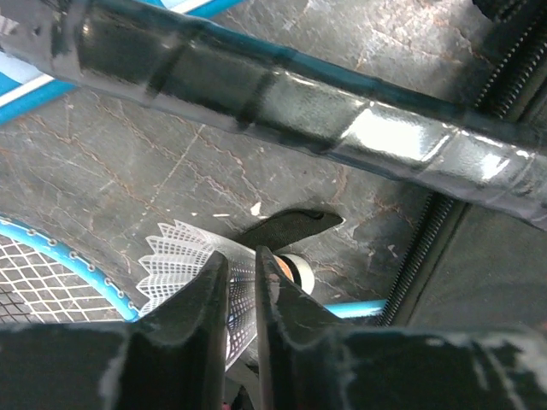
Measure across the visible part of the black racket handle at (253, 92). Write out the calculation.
Real span ~ 2.4 cm
Endpoints: (241, 132), (269, 43)
Apparent span = sqrt((269 - 241)**2 + (132 - 43)**2) = 93 px
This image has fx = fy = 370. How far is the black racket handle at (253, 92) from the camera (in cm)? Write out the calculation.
Depth = focal length * real span / apparent span = 370 * 2.4 / 93 = 9.5 cm
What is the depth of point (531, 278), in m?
0.15
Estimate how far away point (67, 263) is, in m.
0.17
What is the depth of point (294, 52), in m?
0.09
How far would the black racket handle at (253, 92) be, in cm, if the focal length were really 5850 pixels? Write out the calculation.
Depth = focal length * real span / apparent span = 5850 * 2.4 / 93 = 151.0 cm
